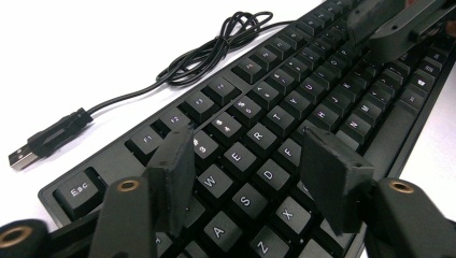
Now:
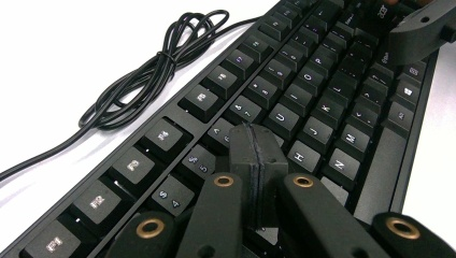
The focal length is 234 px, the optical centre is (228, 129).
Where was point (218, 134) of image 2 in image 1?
[261, 91]
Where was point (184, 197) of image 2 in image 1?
[234, 126]
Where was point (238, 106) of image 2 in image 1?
[276, 76]
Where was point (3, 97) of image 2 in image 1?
[105, 58]
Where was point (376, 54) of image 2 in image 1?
hidden
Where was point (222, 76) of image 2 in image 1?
[265, 55]
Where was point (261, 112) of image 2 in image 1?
[294, 82]
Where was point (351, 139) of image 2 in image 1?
[365, 109]
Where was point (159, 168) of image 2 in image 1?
[216, 107]
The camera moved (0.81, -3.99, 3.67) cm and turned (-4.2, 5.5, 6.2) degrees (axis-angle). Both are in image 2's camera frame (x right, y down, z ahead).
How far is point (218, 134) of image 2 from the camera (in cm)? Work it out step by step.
Same point in image 1: (261, 91)
Lens distortion: small
Corrected for the turn = (261, 91) rotated by (4.2, -5.5, -6.2) degrees = (233, 71)
Shift in y = 71 - 134 = -63 px
Pixels from centre = 71 - 129 = -58 px
Depth = (focal length * move down - pixels from centre * move ahead) / shift = (234 * (-3.99) - (-58) * 3.67) / (-63) = (-933.66 - (-212.86)) / (-63) = -720.8 / (-63) = 11.4 cm
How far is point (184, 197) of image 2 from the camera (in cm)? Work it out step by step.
Same point in image 1: (234, 126)
Lens distortion: small
Corrected for the turn = (234, 126) rotated by (4.2, -5.5, -6.2) degrees = (210, 109)
Shift in y = 109 - 197 = -88 px
Pixels from centre = 109 - 129 = -20 px
Depth = (focal length * move down - pixels from centre * move ahead) / shift = (234 * (-3.99) - (-20) * 3.67) / (-88) = (-933.66 - (-73.4)) / (-88) = -860.26 / (-88) = 9.8 cm
